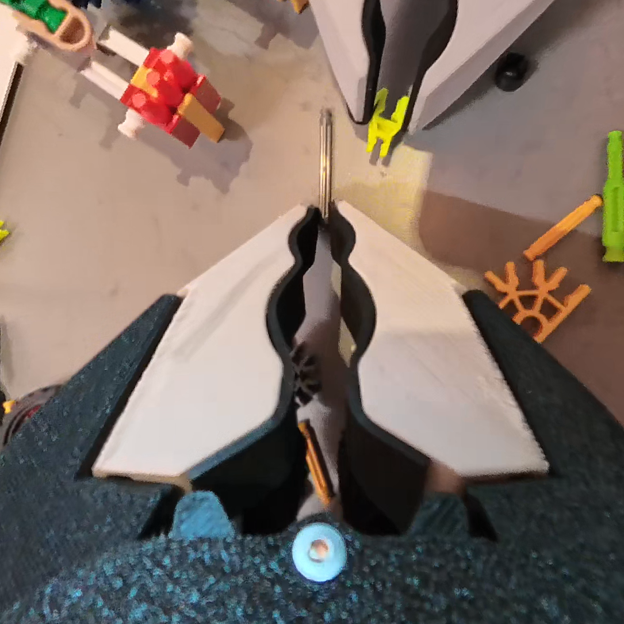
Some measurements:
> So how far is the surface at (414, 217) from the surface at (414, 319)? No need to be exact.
approx 0.06 m
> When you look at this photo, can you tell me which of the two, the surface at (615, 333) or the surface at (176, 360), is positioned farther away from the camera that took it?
The surface at (615, 333), by depth.
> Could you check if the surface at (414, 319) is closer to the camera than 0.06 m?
No.
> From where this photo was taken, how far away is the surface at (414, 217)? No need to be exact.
0.14 m.
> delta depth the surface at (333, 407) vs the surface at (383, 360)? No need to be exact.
About 0.07 m.
